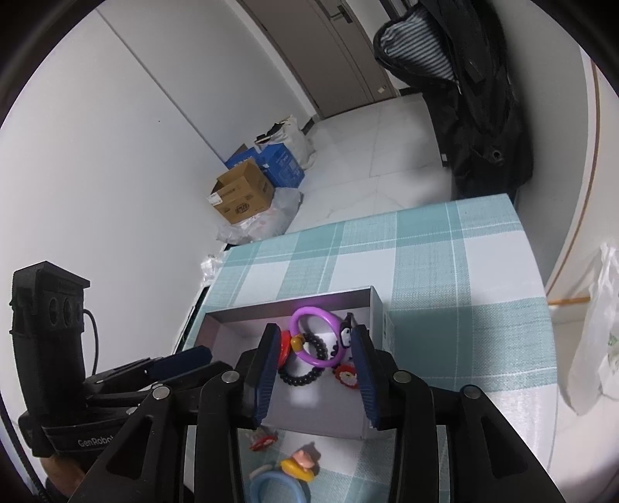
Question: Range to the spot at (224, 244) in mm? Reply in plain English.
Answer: The camera is separated from the spot at (224, 244) by 1232 mm.

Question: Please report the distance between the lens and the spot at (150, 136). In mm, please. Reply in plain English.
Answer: The photo places the spot at (150, 136) at a depth of 817 mm.

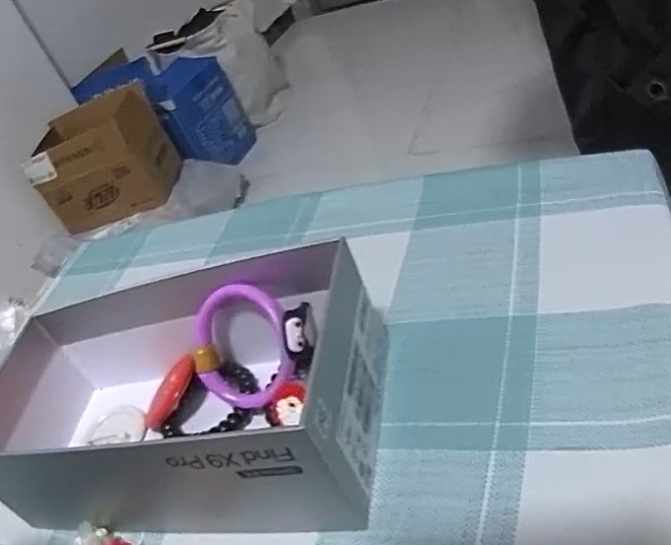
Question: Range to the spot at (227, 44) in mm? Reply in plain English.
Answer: The camera is separated from the spot at (227, 44) by 1540 mm.

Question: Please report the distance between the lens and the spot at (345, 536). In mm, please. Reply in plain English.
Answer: The photo places the spot at (345, 536) at a depth of 207 mm.

